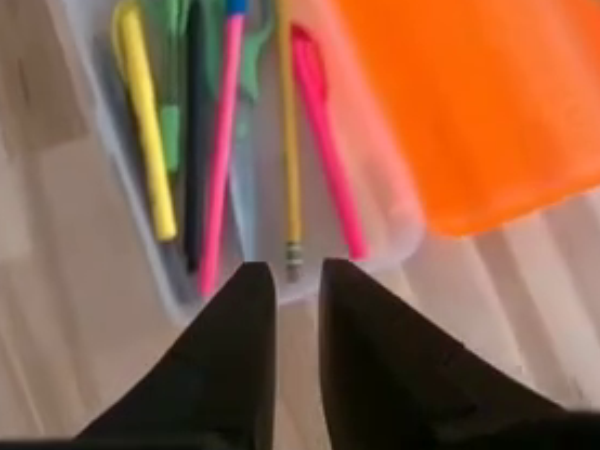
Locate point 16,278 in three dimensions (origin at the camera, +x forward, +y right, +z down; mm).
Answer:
(340, -142, 27)

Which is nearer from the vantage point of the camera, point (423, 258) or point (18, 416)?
point (18, 416)

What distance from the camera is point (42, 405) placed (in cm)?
33.3

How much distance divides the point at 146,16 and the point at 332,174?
0.434ft

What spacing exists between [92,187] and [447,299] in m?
0.197

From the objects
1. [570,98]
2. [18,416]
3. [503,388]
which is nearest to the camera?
[503,388]

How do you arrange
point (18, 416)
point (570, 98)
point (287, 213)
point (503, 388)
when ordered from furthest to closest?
point (570, 98) → point (287, 213) → point (18, 416) → point (503, 388)

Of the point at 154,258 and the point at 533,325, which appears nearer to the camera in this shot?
the point at 154,258

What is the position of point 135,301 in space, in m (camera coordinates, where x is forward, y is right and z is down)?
(0.351, -0.084, 0.039)

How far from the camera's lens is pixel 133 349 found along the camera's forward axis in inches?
13.66

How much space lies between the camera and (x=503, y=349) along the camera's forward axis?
39.0 cm

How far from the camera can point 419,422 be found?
64mm

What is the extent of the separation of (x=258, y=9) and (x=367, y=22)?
0.063 metres

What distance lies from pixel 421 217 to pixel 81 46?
191mm

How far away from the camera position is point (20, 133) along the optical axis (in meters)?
0.352

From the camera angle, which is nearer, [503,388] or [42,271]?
[503,388]

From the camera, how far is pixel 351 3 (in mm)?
399

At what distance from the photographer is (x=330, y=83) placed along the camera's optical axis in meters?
0.381

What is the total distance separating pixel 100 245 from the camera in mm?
352

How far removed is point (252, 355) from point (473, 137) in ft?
1.127

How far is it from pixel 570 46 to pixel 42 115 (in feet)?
0.966

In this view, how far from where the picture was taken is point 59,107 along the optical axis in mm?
359

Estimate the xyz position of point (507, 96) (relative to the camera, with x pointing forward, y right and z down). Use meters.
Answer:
(0.401, 0.115, -0.073)
